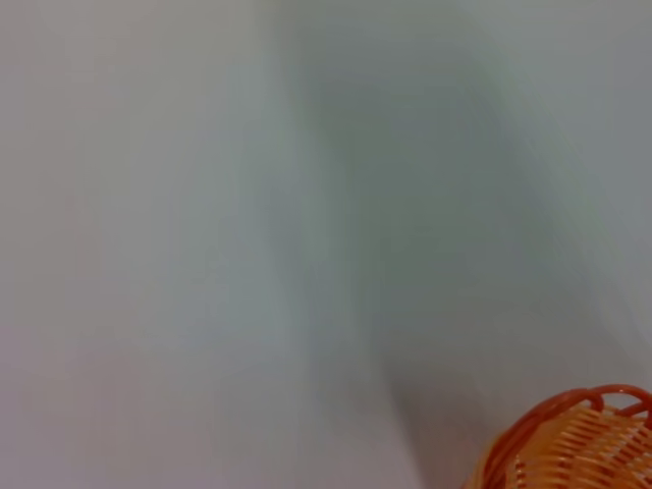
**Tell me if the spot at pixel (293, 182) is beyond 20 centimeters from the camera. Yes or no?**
Yes

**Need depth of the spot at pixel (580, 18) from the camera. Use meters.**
0.366

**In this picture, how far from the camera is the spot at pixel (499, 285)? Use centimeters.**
29.5

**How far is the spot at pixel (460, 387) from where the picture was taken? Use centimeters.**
27.3

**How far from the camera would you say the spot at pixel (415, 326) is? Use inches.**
10.8

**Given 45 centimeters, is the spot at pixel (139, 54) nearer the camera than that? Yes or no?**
Yes

